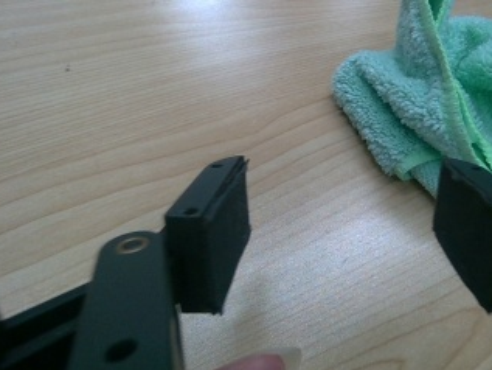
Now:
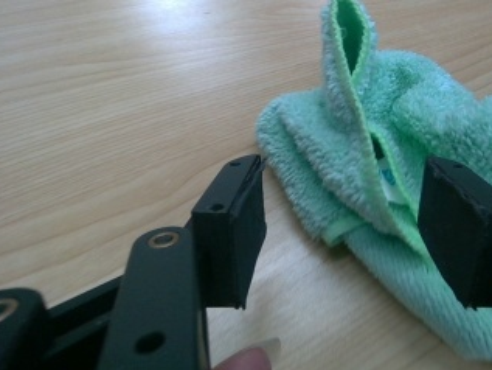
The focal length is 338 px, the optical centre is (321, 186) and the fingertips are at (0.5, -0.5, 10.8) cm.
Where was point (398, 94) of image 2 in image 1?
[465, 54]
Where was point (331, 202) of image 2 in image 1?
[407, 139]
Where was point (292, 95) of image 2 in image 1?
[370, 51]
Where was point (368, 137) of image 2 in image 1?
[451, 76]
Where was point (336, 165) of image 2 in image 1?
[417, 102]
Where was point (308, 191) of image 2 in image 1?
[384, 131]
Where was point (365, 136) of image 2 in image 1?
[448, 74]
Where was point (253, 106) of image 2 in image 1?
[326, 66]
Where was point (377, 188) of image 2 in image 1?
[457, 118]
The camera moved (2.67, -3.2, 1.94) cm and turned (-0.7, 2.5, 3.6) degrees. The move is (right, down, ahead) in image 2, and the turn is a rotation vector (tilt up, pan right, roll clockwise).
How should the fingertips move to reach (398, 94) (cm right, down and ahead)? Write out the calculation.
In image 1: (465, 54)
Lens distortion: small
Without the rotation = (465, 54) rotated by (0.7, -2.5, -3.6) degrees = (440, 43)
Parallax in y = 43 − 94 = -51 px
Pixels from centre = 43 − 186 = -143 px
Depth = (focal length × move down − pixels from centre × move ahead) ÷ parallax = (338 × (-3.2) − (-143) × 1.94) ÷ (-51) = (-1081.6 − (-277.42)) ÷ (-51) = -804.18 ÷ (-51) = 15.8 cm
Right of the camera = (x − centre x) × depth ÷ focal length = (398 − 321) × 15.8 ÷ 338 = 3.6 cm
Down from the camera = (y − centre y) × depth ÷ focal length = (94 − 186) × 15.8 ÷ 338 = -4.3 cm
Offset = (right, down, depth) − fingertips = (3.6, -4.3, 15.8) − (0.5, -0.5, 10.8) = (3.1, -3.8, 5.0) cm
Between the fingers? no
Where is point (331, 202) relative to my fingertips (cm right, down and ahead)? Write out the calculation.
In image 1: (407, 139)
Lens distortion: small
Without the rotation = (407, 139) rotated by (0.7, -2.5, -3.6) degrees = (388, 130)
Parallax in y = 130 − 202 = -72 px
Pixels from centre = 130 − 186 = -56 px
Depth = (focal length × move down − pixels from centre × move ahead) ÷ parallax = (338 × (-3.2) − (-56) × 1.94) ÷ (-72) = (-1081.6 − (-108.64)) ÷ (-72) = -972.96 ÷ (-72) = 13.5 cm
Right of the camera = (x − centre x) × depth ÷ focal length = (331 − 321) × 13.5 ÷ 338 = 0.4 cm
Down from the camera = (y − centre y) × depth ÷ focal length = (202 − 186) × 13.5 ÷ 338 = 0.6 cm
Offset = (right, down, depth) − fingertips = (0.4, 0.6, 13.5) − (0.5, -0.5, 10.8) = (-0.1, 1.1, 2.7) cm
Between the fingers? no
